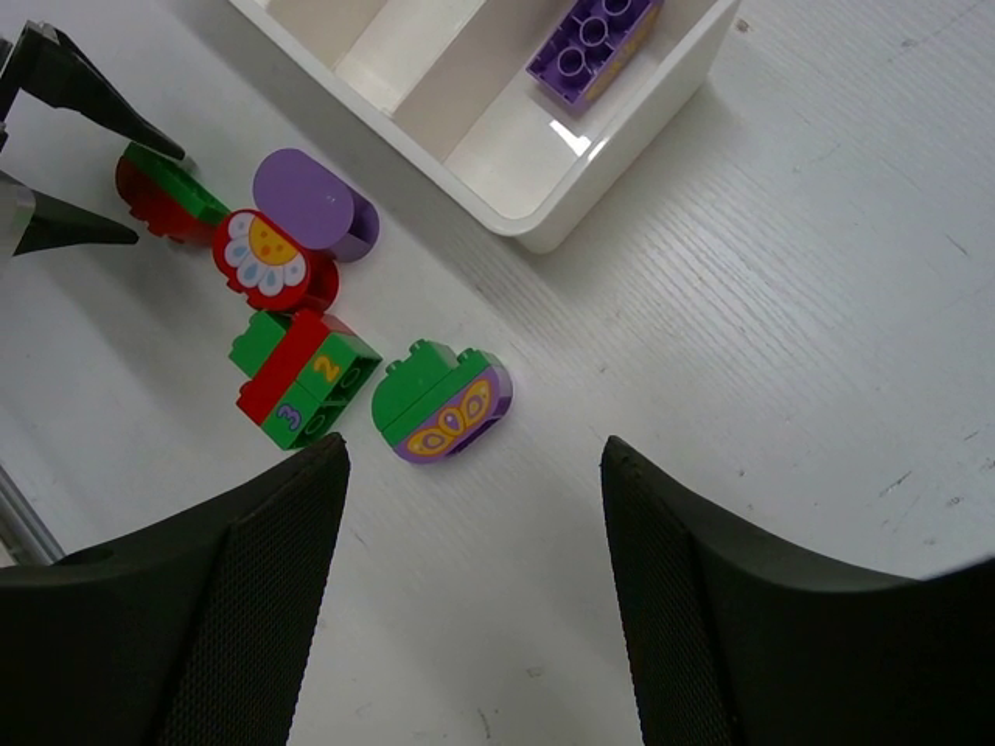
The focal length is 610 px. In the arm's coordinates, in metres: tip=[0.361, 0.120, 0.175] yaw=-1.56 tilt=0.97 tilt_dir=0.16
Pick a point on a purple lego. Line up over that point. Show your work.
Purple lego: at (602, 31)
Going straight down, the gripper lands at: (556, 436)
Error right in the picture ~ 0.026 m
Error up in the picture ~ 0.194 m
Picture right, in the arm's axes = (cos(yaw), sin(yaw)) = (cos(-1.56), sin(-1.56)) = (0.011, -1.000)
Picture up, in the arm's axes = (-sin(yaw), cos(yaw)) = (1.000, 0.011)
Move = error right * picture right + error up * picture up = 0.026 * (0.011, -1.000) + 0.194 * (1.000, 0.011) = (0.194, -0.024) m
New position = tip + move = (0.361, 0.120) + (0.194, -0.024) = (0.555, 0.096) m
Distance to move = sqrt(0.194**2 + (-0.024)**2) = 0.195 m
Already lined up (within 0.02 m)? 0.195 >= 0.02, so no
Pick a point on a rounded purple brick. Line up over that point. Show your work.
Rounded purple brick: at (322, 213)
Going straight down, the gripper lands at: (556, 436)
Error right in the picture ~ -0.115 m
Error up in the picture ~ 0.112 m
Picture right, in the arm's axes = (cos(yaw), sin(yaw)) = (cos(-1.56), sin(-1.56)) = (0.011, -1.000)
Picture up, in the arm's axes = (-sin(yaw), cos(yaw)) = (1.000, 0.011)
Move = error right * picture right + error up * picture up = -0.115 * (0.011, -1.000) + 0.112 * (1.000, 0.011) = (0.111, 0.116) m
New position = tip + move = (0.361, 0.120) + (0.111, 0.116) = (0.472, 0.236) m
Distance to move = sqrt(0.111**2 + 0.116**2) = 0.161 m
Already lined up (within 0.02 m)? 0.161 >= 0.02, so no
